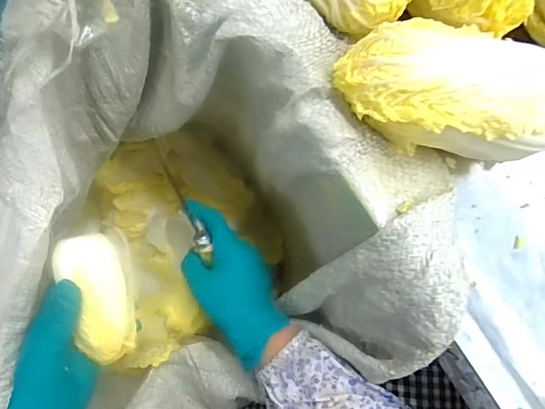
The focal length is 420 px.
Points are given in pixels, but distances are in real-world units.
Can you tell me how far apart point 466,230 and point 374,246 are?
85 mm

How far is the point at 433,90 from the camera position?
257 millimetres

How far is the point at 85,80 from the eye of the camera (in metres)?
0.390

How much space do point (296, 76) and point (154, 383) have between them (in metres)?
0.334

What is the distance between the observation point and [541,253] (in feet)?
1.085

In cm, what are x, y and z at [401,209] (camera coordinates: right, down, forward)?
(8.0, 0.4, 28.0)

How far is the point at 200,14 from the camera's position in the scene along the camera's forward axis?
0.969ft

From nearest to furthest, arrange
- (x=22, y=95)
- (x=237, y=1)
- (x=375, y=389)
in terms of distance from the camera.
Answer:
(x=237, y=1), (x=22, y=95), (x=375, y=389)

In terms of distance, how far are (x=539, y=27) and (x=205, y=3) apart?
0.769ft

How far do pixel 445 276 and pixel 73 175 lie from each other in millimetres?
313

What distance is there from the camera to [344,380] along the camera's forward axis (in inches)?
13.72

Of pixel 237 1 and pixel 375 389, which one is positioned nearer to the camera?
pixel 237 1

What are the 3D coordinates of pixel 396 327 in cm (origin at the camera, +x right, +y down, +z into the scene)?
(8.6, 8.8, 30.4)

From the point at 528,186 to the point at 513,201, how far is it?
17mm

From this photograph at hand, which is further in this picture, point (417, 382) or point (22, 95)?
point (417, 382)

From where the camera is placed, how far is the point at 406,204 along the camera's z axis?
0.280 meters

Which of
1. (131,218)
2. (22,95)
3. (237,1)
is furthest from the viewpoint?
(131,218)

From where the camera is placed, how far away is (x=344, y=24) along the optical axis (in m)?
0.308

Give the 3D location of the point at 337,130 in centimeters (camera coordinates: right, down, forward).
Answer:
(4.0, -4.6, 28.3)

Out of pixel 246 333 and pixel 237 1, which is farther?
pixel 246 333

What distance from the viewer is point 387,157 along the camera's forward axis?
296 millimetres

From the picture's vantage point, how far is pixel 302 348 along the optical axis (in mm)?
351

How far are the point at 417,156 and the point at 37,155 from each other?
29.0 centimetres
